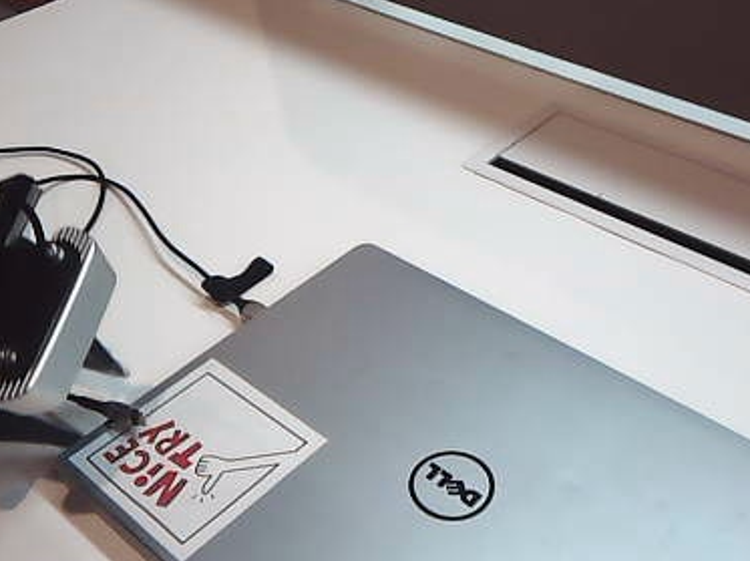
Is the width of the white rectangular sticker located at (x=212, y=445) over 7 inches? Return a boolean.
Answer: false
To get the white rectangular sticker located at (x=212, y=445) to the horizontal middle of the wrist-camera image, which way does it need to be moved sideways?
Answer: right
